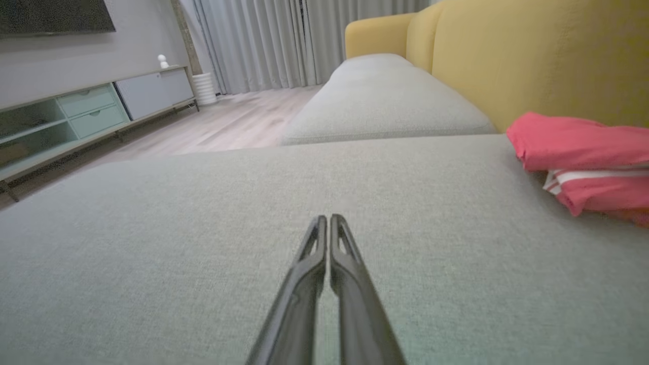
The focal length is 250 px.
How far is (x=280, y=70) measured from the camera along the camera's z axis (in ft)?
11.596

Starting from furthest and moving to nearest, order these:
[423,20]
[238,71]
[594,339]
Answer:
[238,71], [423,20], [594,339]

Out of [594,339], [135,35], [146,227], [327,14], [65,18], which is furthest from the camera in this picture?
[327,14]

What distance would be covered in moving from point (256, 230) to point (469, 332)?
0.192 m

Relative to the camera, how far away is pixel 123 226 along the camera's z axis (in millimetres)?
285

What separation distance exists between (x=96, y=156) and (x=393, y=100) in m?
2.303

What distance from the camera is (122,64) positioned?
232.1 centimetres

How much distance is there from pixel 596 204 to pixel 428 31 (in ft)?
5.322

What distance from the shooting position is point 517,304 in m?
0.163

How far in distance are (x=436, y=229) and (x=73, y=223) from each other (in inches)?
17.04

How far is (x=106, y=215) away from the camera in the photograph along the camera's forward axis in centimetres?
31.3

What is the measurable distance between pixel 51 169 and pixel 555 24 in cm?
275.9

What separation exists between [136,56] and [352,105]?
2919 millimetres

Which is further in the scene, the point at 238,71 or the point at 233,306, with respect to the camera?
the point at 238,71

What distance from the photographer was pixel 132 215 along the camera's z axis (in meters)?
0.303

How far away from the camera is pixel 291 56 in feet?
11.231

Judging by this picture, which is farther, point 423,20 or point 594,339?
point 423,20

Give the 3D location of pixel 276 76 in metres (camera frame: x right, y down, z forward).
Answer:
(-0.706, -1.826, 3.598)

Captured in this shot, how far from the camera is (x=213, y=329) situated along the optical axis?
176 mm

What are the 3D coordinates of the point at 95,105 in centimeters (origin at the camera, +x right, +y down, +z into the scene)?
(-170.2, -72.4, 178.2)

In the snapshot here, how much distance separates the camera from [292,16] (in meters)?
3.175

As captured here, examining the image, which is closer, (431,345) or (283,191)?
(431,345)

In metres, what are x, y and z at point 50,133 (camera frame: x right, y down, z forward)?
(-1.912, -0.481, 1.641)
